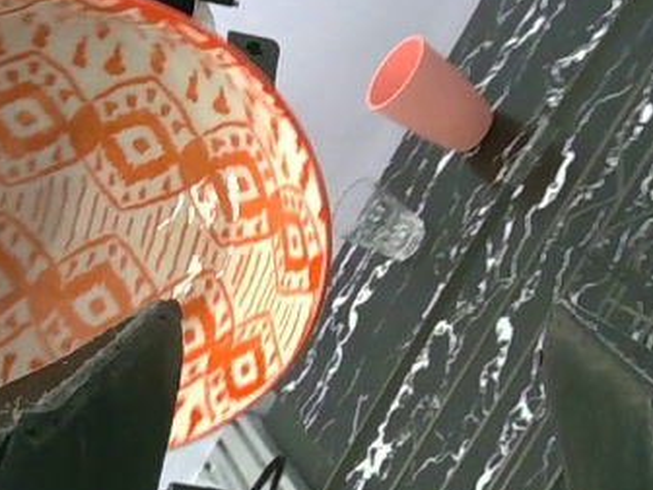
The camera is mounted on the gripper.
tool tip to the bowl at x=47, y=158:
4 inches.
